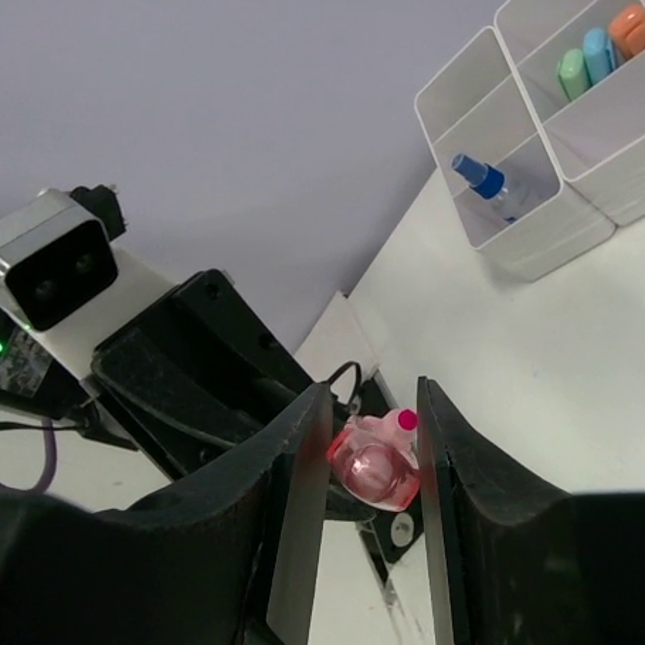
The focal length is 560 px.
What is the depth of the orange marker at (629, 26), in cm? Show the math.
Real size ≈ 2.7 cm
Opposite edges: (621, 13), (644, 49)
Size in the image = √((644 − 621)² + (49 − 13)²) = 43 px
Depth = focal length × real size ÷ size in the image = 560 × 2.7 ÷ 43 = 35.2 cm
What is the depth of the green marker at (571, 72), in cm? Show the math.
Real size ≈ 3.1 cm
Opposite edges: (566, 52), (579, 97)
Size in the image = √((579 − 566)² + (97 − 52)²) = 47 px
Depth = focal length × real size ÷ size in the image = 560 × 3.1 ÷ 47 = 36.9 cm
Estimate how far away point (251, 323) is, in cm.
24.5
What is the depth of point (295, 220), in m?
0.704
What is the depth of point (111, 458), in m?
0.847
